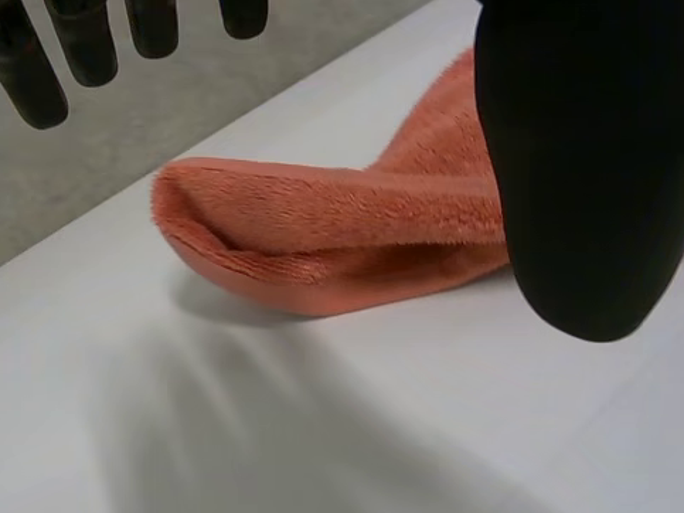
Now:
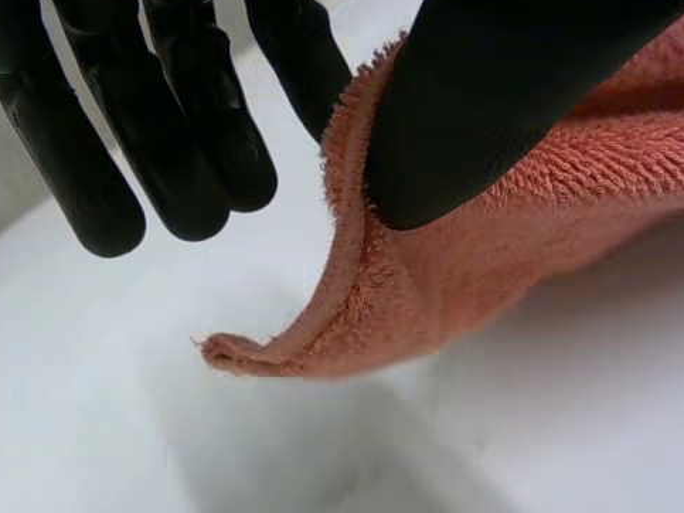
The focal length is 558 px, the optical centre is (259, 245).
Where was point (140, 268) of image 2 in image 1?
[63, 372]
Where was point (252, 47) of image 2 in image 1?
[226, 126]
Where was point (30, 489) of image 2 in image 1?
out of view
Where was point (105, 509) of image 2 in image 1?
out of view
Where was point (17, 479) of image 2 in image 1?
out of view
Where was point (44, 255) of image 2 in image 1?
out of view
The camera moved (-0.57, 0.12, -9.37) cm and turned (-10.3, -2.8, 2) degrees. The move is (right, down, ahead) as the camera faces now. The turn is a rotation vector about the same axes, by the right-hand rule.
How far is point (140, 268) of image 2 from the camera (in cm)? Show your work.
In image 1: (63, 372)
Lens distortion: small
Corrected for the turn = (63, 372) rotated by (10.3, 2.8, -2) degrees = (100, 274)
Shift in x = 100 − 140 = -40 px
Pixels from centre = 100 − 259 = -159 px
Depth = (focal length × move right − pixels from centre × move ahead) / shift = (558 × (-0.57) − (-159) × (-9.37)) / (-40) = (-318.06 − 1489.83) / (-40) = -1807.89 / (-40) = 45.2 cm
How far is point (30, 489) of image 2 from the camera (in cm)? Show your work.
In image 1: out of view, so can't triangulate
Depth by eye ≈ 31.3 cm
